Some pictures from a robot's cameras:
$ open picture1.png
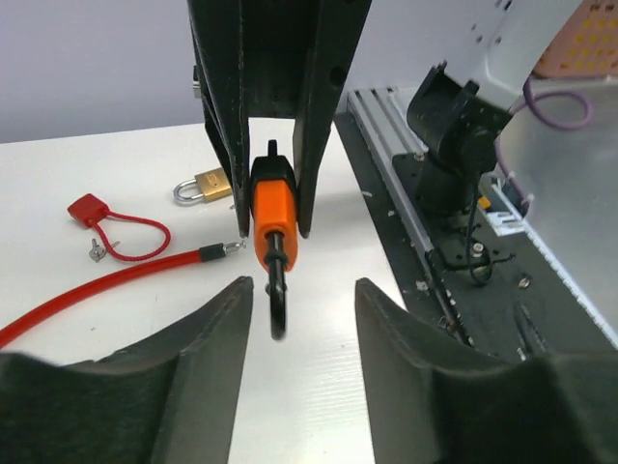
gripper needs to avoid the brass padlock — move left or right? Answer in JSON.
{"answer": "right"}

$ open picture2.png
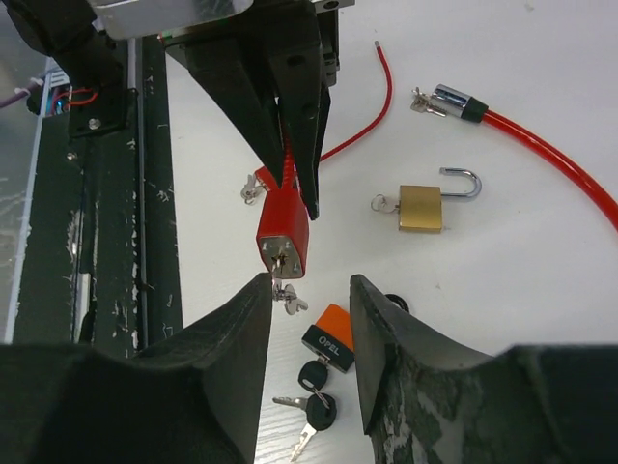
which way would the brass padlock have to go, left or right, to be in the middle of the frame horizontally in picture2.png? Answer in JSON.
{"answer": "left"}

